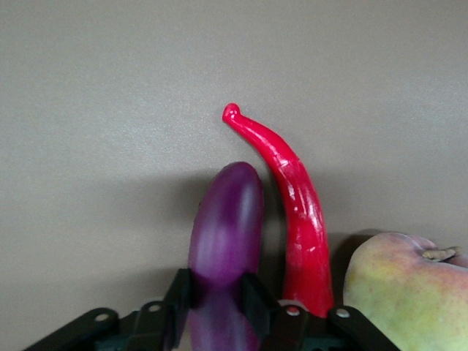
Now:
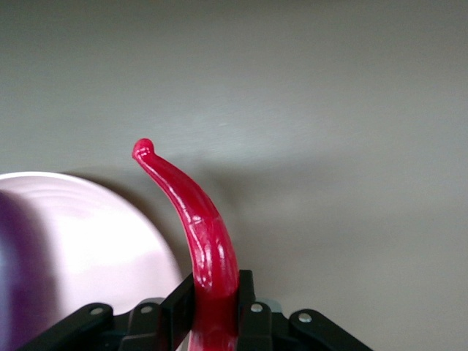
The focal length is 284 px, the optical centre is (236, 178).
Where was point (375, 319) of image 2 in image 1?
[16, 263]
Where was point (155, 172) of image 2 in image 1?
moved
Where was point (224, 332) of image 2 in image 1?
moved
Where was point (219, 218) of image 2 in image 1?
moved
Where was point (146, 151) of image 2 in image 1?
moved
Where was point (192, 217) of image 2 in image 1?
moved
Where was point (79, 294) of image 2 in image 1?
out of view
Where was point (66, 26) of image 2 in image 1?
out of view
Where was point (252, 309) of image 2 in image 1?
on the gripper
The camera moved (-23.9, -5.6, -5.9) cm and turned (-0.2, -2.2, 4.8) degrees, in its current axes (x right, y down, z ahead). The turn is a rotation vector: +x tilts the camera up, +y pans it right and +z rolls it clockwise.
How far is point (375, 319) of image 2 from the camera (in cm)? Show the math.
Match in image 1: (16, 263)
Lens distortion: small
Without the rotation = (16, 263) rotated by (0.2, 2.2, -4.8) degrees = (41, 277)
Parallax in x = 41 - 375 = -334 px
Pixels from centre = 41 - 236 = -195 px
Depth = (focal length * move right - pixels from centre * move ahead) / parallax = (284 * (-23.9) - (-195) * (-5.9)) / (-334) = (-6787.6 - 1150.5) / (-334) = -7938.1 / (-334) = 23.8 cm
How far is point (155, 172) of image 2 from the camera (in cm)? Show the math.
Match in image 1: it moved, so can't triangulate
Depth by eye ~ 14.6 cm
